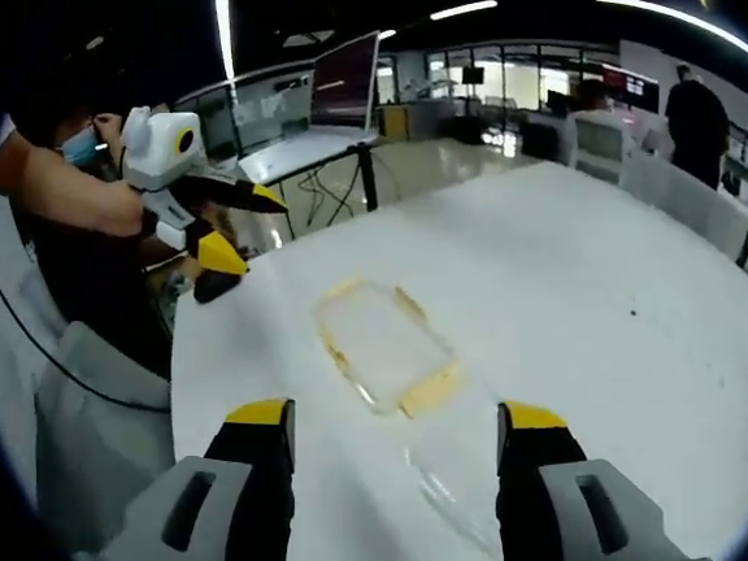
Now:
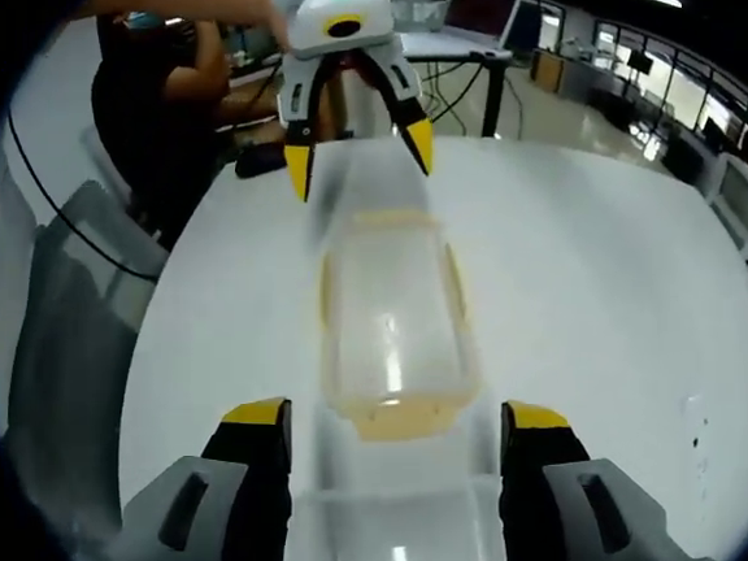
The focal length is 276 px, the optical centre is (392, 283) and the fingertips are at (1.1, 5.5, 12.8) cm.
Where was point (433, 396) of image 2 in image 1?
[439, 371]
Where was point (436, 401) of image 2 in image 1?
[443, 370]
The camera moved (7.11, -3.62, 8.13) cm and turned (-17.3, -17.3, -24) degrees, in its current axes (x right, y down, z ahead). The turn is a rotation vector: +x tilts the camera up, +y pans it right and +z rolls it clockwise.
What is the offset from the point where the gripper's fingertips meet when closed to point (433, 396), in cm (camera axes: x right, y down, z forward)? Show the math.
Match in image 1: (439, 371)
Lens distortion: small
Without the rotation = (439, 371) rotated by (17.3, 17.3, 24) degrees = (499, 319)
Parallax in y = 319 − 396 = -77 px
Pixels from centre = 319 − 283 = 36 px
Depth = (focal length × move down − pixels from centre × move ahead) / parallax = (276 × (-3.62) − 36 × 8.13) / (-77) = (-999.12 − 292.68) / (-77) = -1291.8 / (-77) = 16.8 cm
Right of the camera ≈ 2.7 cm
Down from the camera ≈ 7.4 cm
From the fingertips = (right, down, depth) − fingertips = (2.7, 7.4, 16.8) − (1.1, 5.5, 12.8) = (1.6, 1.9, 4.0) cm
Between the fingers? no
